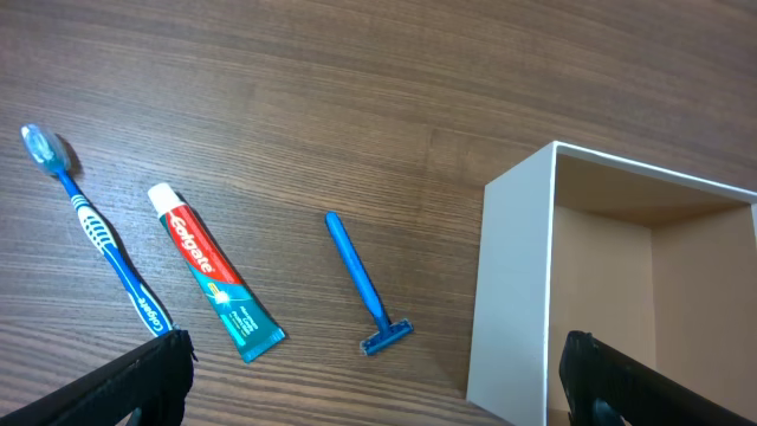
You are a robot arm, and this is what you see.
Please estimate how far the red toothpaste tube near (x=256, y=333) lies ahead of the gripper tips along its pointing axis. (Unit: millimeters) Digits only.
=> 141
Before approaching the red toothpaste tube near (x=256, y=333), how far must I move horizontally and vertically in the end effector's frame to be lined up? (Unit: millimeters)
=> left: 89 / down: 128
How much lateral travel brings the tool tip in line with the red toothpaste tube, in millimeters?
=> left: 89
